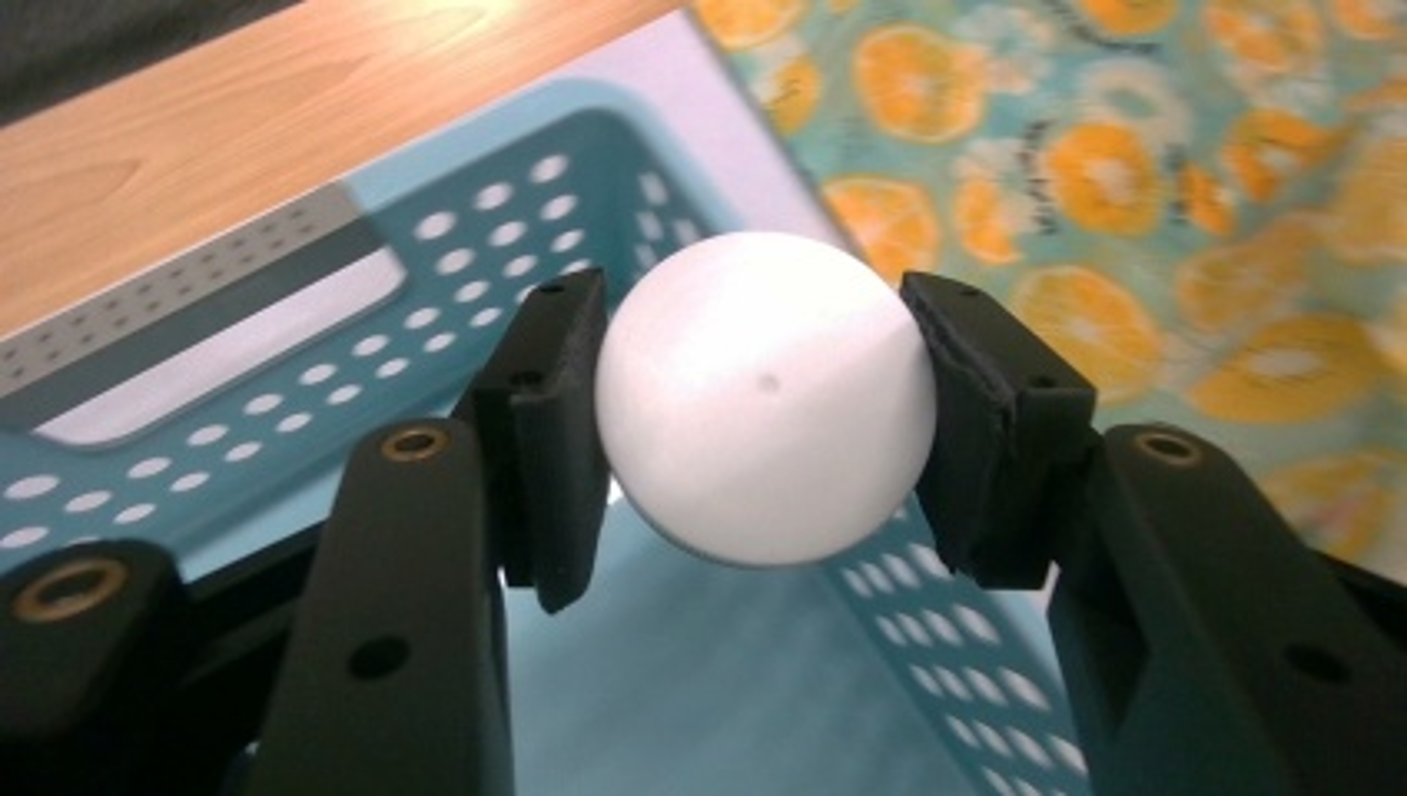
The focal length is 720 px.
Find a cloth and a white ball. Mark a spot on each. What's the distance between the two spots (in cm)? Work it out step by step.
Cloth: at (1126, 157), depth ≈ 26.4 cm
White ball: at (768, 396), depth ≈ 7.6 cm
Difference in the image plane ≈ 17.4 cm
Depth difference = 26.4 - 7.6 = 18.8 cm
Total distance = √(difference in the image plane² + depth difference²) = √(17.4² + 18.8²) = 25.6 cm
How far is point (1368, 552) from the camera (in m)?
0.180
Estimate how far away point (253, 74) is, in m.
0.279
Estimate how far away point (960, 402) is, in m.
0.081
